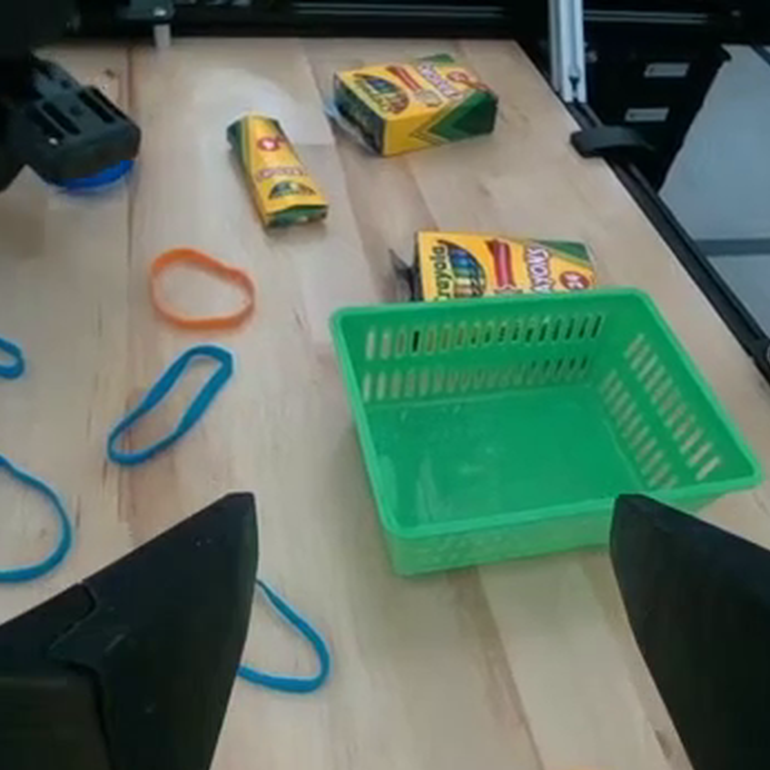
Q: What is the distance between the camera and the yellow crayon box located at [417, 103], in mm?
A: 497 millimeters.
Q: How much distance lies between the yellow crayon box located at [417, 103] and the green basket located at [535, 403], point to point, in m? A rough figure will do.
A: 0.25 meters.
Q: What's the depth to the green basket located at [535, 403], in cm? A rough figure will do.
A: 36 centimeters.
